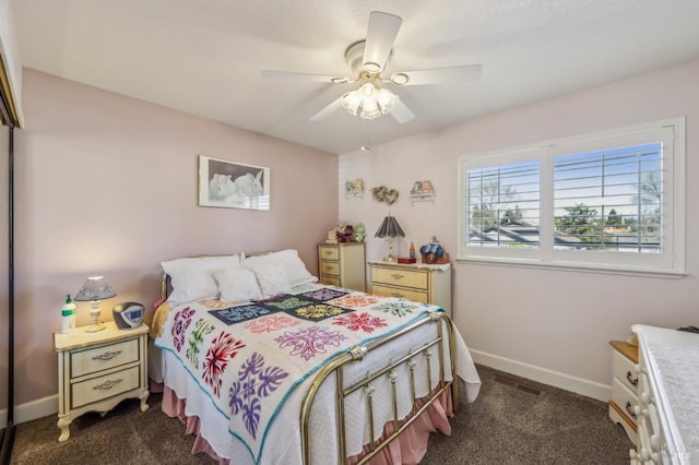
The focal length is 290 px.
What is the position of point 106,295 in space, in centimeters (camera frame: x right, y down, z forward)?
(-178, 46, 212)

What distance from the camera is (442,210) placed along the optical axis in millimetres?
3236

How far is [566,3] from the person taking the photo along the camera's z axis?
1.48 metres

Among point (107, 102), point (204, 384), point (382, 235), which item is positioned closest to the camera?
point (204, 384)

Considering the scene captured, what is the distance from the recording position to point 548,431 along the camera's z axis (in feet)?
6.43

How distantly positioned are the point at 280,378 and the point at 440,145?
2.86 metres

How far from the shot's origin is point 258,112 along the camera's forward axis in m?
2.81

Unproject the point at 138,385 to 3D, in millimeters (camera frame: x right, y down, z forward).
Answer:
(-1594, 1157, 2184)

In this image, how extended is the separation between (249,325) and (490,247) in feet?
7.75

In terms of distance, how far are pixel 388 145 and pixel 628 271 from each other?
2.64 metres

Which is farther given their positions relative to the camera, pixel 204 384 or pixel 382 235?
pixel 382 235

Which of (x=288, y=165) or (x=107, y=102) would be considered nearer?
(x=107, y=102)

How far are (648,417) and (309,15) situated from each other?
2.31 m

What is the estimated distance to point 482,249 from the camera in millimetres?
2967

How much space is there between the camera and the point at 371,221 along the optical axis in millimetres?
3939

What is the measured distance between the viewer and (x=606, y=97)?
2285 millimetres

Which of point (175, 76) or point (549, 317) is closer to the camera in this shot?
point (175, 76)

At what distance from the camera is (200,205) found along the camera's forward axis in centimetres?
294

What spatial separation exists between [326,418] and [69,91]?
296cm

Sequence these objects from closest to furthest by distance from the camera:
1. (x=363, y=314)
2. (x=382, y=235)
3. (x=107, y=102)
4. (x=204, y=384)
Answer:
1. (x=204, y=384)
2. (x=363, y=314)
3. (x=107, y=102)
4. (x=382, y=235)

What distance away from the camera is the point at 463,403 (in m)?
2.28

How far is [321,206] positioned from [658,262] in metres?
3.38

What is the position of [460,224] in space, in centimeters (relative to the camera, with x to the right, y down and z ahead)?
(118, -9, 309)
